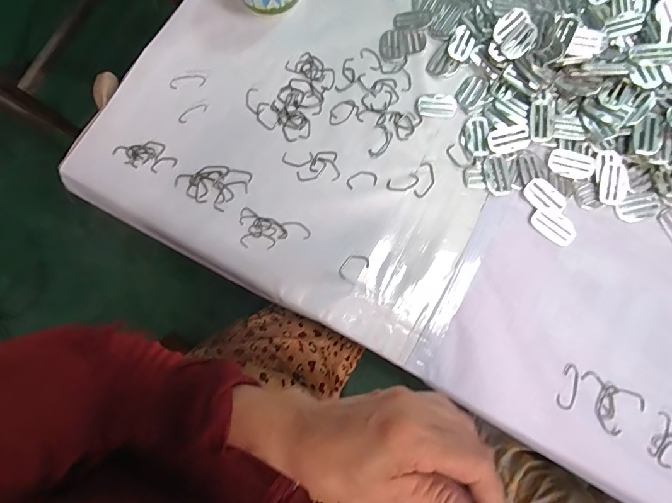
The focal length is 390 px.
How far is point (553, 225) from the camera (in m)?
0.419
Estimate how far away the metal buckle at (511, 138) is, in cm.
44.2
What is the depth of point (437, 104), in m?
0.461
